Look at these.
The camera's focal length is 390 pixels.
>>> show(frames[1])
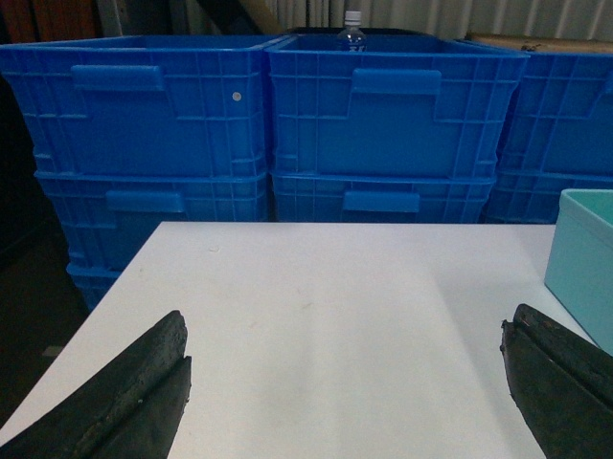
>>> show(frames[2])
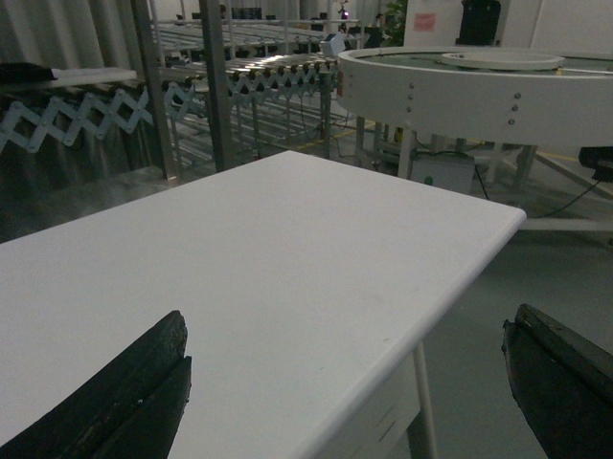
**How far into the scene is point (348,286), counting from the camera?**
Maybe 16.8 in.

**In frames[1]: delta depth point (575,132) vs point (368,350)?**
7.7 in.

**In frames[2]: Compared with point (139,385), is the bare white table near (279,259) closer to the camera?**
no

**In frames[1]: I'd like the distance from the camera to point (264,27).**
Roughly 51.0 in from the viewpoint.

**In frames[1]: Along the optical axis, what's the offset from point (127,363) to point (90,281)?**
19.8 in farther.

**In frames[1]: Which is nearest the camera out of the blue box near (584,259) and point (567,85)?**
The blue box near (584,259), by the look of it.

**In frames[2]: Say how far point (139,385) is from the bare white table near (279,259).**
I'd say 15.9 in.

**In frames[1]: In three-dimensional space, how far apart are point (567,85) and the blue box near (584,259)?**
Somewhere around 11.1 in.

